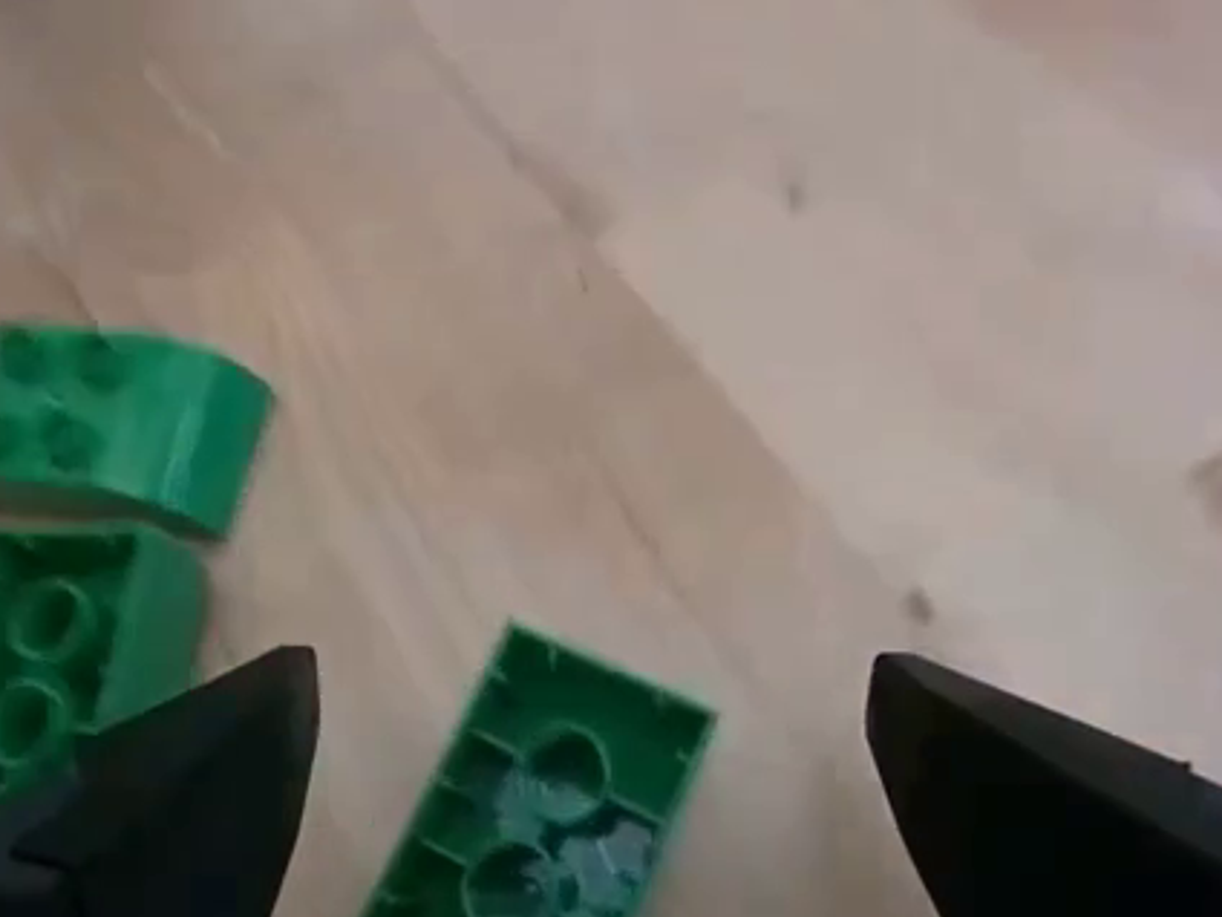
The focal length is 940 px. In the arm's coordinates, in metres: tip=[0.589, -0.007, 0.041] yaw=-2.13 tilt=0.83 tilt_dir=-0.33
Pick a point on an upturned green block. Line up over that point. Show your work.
Upturned green block: at (537, 829)
Spot straight below the gripper: (635, 723)
Gap right in the picture: about -0.013 m
Gap up in the picture: about -0.014 m
Picture right, in the arm's axes = (cos(yaw), sin(yaw)) = (cos(-2.13), sin(-2.13)) = (-0.531, -0.848)
Picture up, in the arm's axes = (-sin(yaw), cos(yaw)) = (0.848, -0.531)
Move = gap right * picture right + gap up * picture up = -0.013 * (-0.531, -0.848) + (-0.014) * (0.848, -0.531) = (-0.005, 0.018) m
Target = tip + move = (0.589, -0.007) + (-0.005, 0.018) = (0.584, 0.011) m
Length of the move = sqrt((-0.005)^2 + 0.018^2) = 0.019 m
Lined up to begin with (within 0.02 m)? 0.019 < 0.02, so yes
